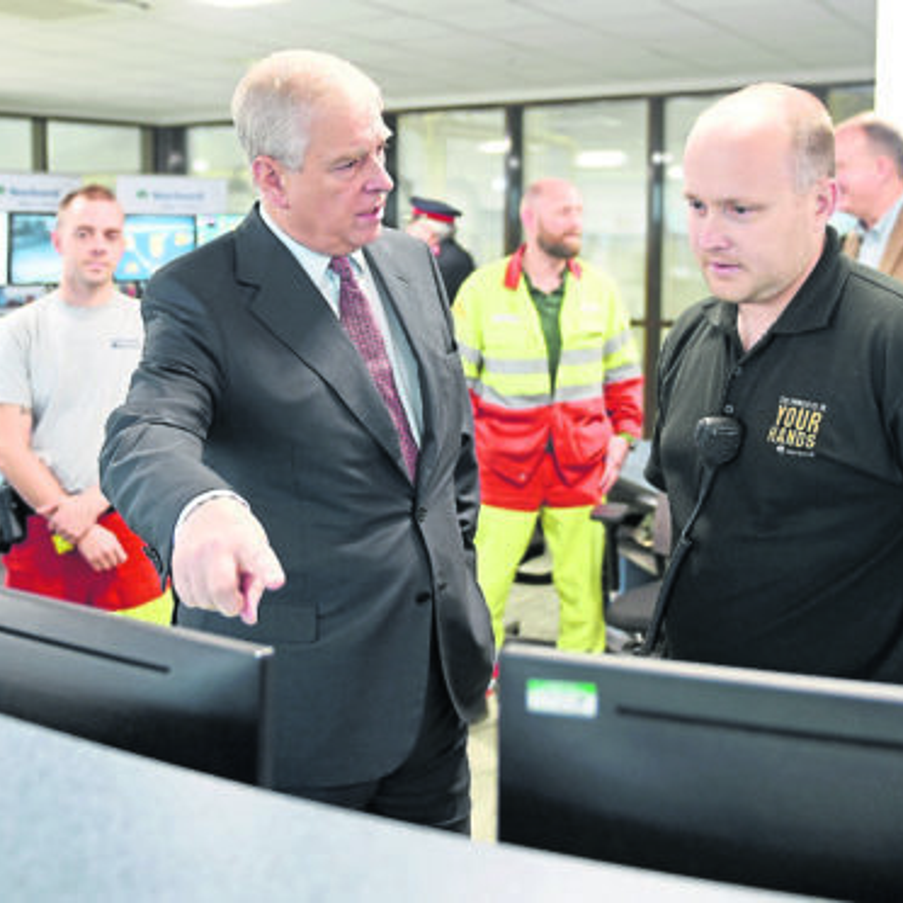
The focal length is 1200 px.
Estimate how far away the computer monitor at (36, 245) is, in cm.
585.9
